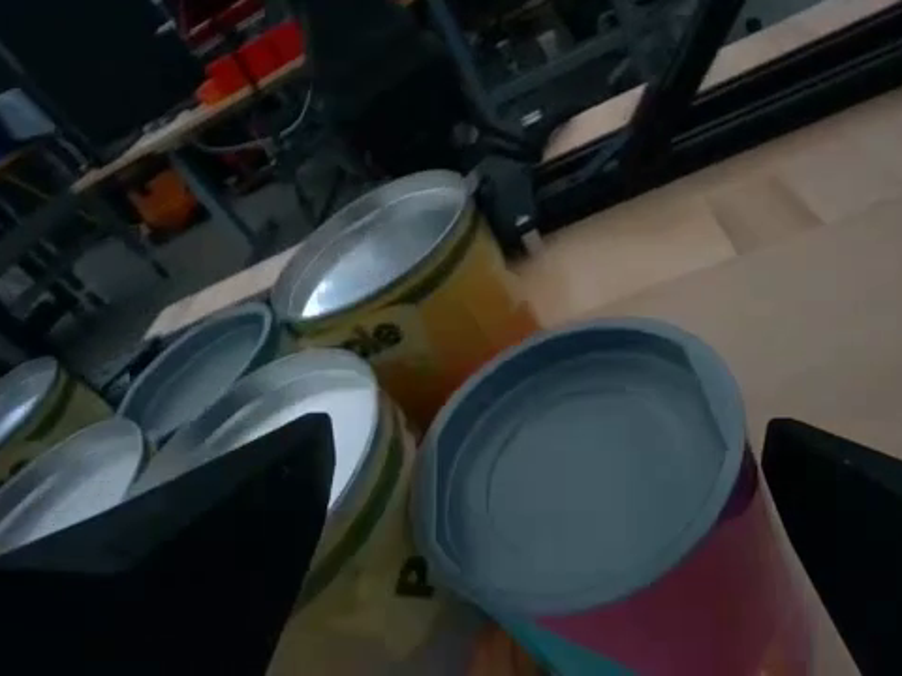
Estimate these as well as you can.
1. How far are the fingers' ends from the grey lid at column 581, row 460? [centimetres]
0.4
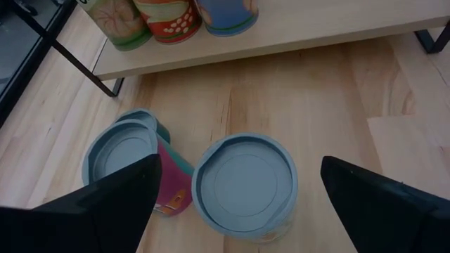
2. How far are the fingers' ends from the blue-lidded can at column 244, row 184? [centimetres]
3.6
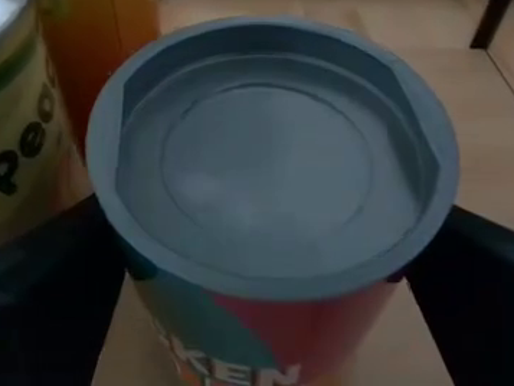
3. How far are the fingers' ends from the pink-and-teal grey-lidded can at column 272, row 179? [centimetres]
2.7
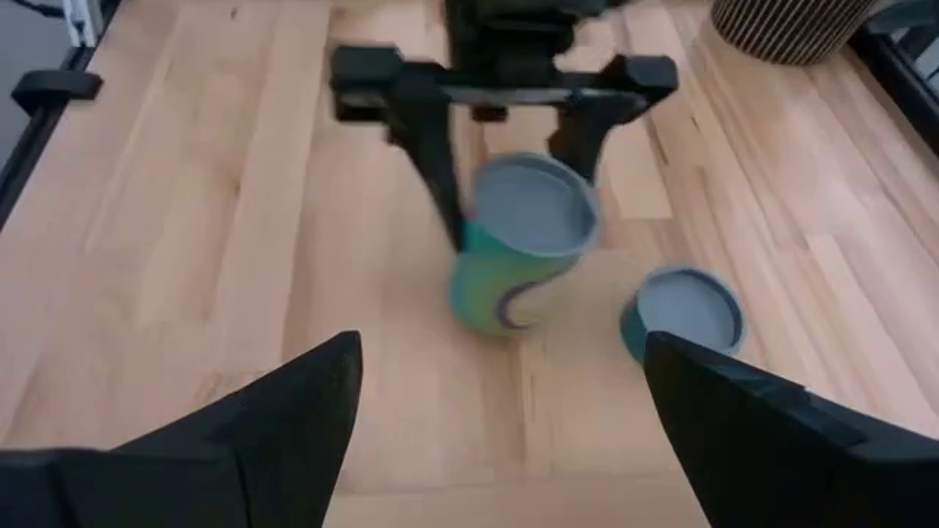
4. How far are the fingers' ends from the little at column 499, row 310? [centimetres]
15.7
